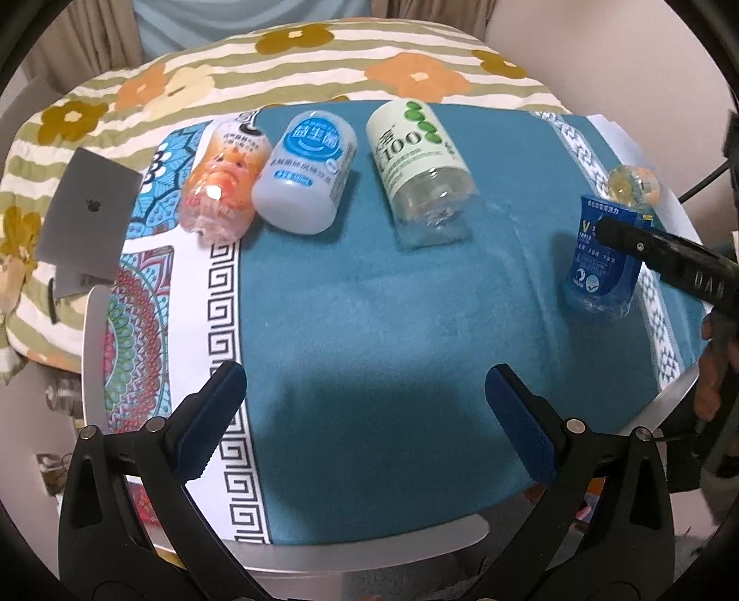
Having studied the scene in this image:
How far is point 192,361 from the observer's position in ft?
0.56

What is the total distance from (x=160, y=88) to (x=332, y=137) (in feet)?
3.08

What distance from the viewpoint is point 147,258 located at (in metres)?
0.20

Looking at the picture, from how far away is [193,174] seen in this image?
6.25 inches

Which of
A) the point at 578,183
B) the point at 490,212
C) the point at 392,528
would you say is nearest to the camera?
the point at 392,528

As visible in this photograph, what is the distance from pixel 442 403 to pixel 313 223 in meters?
0.15

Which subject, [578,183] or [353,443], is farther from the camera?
[578,183]

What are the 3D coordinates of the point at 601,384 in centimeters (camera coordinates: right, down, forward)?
(20.7, 8.9, 17.6)

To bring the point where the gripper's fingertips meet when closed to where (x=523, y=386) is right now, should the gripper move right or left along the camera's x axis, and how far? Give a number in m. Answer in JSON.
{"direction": "right", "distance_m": 0.058}

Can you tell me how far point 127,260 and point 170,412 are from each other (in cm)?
14.2

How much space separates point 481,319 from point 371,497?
146 mm

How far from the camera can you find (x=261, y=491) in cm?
14.2

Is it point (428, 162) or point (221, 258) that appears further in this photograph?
point (221, 258)

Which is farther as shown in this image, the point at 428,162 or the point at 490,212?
the point at 490,212

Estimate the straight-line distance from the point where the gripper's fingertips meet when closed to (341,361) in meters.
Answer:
0.05

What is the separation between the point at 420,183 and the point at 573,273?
13.4 centimetres

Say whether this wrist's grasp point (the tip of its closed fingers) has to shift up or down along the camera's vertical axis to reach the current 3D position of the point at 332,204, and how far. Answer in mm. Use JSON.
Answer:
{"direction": "up", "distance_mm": 86}

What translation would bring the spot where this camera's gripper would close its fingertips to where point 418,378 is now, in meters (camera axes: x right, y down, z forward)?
(0.034, 0.027, 0.047)

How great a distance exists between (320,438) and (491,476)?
122 mm

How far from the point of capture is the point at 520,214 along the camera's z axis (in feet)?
0.76

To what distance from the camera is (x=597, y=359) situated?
18.5 cm

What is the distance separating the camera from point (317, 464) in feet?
0.50

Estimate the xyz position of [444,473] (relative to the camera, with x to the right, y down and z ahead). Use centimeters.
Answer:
(5.1, 12.5, 15.3)

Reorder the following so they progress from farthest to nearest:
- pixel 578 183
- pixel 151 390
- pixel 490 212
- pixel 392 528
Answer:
1. pixel 578 183
2. pixel 490 212
3. pixel 151 390
4. pixel 392 528

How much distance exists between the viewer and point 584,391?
17.4 cm

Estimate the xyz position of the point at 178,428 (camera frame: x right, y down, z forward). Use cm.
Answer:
(-5.5, 4.2, 6.2)

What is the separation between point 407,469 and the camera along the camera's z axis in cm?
15.4
